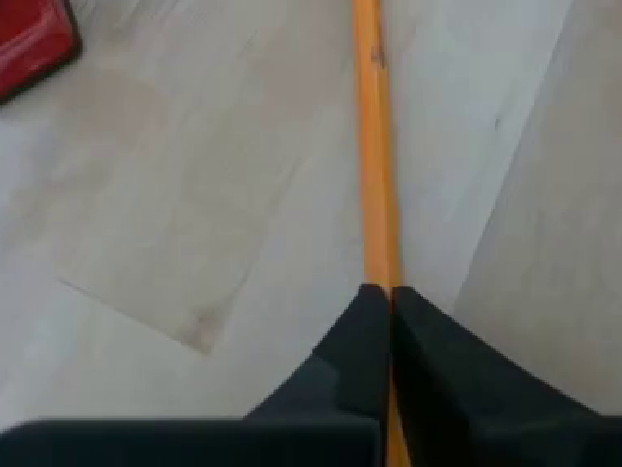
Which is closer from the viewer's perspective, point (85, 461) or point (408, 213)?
point (85, 461)

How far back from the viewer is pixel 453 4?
0.12 metres

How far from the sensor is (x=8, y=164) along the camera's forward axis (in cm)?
13.8

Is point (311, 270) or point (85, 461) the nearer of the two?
point (85, 461)

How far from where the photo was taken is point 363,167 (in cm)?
11.2

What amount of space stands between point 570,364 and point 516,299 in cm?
1.5

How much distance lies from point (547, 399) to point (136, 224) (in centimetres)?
9.6

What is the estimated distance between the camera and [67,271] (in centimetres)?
12.7

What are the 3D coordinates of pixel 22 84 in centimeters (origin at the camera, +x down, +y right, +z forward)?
(-3.9, -7.5, 14.0)

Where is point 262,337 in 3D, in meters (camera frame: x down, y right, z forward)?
(0.022, -0.010, 0.111)

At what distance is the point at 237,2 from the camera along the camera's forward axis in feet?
0.43

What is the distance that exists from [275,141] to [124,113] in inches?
1.60

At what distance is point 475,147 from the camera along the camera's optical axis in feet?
0.36

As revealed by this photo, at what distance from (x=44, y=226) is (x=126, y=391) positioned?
1.80 inches

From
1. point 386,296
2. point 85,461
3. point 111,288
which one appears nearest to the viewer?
point 85,461

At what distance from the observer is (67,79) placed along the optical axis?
5.49 inches

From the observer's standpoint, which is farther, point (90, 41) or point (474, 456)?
point (90, 41)

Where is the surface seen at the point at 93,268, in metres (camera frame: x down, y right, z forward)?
(0.008, -0.050, 0.125)

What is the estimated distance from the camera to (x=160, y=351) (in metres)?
0.12

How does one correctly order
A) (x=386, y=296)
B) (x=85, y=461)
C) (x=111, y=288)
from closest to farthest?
(x=85, y=461) → (x=386, y=296) → (x=111, y=288)

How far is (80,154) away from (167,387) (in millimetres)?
61

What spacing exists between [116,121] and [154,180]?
0.02 meters

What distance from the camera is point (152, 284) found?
121 millimetres
